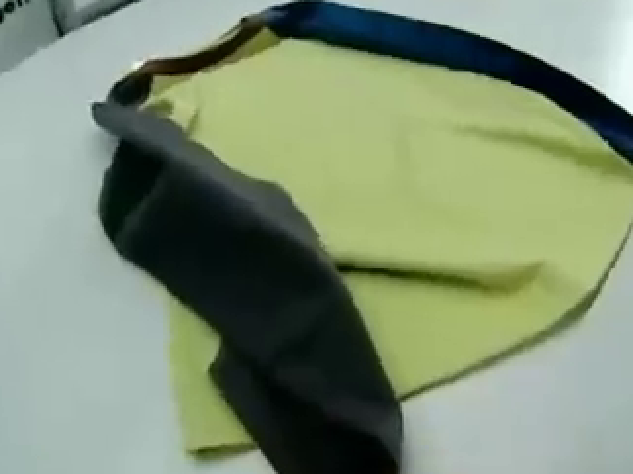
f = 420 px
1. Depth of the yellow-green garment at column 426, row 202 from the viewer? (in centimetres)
20.4 centimetres, roughly.
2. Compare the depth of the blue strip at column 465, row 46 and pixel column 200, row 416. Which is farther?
The blue strip at column 465, row 46, by depth.
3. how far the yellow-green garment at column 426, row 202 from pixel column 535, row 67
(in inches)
Around 6.9 inches, point to point.
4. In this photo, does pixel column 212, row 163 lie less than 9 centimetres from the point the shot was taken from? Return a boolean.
false
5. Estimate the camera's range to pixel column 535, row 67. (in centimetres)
Close to 27.3 centimetres.
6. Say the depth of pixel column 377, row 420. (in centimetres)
It's roughly 11.9 centimetres from the lens.
